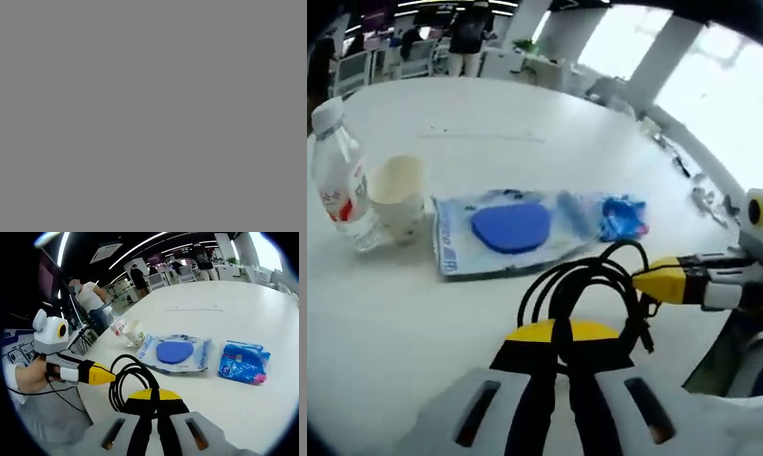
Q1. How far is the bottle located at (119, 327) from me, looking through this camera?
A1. 33.2 cm

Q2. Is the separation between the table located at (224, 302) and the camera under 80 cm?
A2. yes

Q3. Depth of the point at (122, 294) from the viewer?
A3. 421.2 cm

